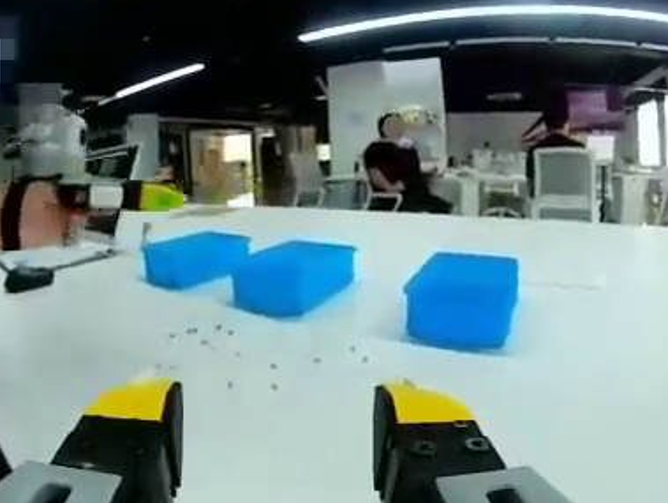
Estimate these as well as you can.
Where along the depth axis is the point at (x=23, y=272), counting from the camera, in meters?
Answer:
About 0.467 meters.
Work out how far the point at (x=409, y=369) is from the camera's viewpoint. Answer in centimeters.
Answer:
About 33.0 centimeters.
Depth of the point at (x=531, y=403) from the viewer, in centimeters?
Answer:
About 25.9 centimeters.
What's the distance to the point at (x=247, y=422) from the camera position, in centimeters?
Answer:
About 25.3 centimeters.
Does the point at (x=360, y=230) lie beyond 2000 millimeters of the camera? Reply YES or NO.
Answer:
NO.
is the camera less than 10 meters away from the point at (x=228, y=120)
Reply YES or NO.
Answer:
YES.
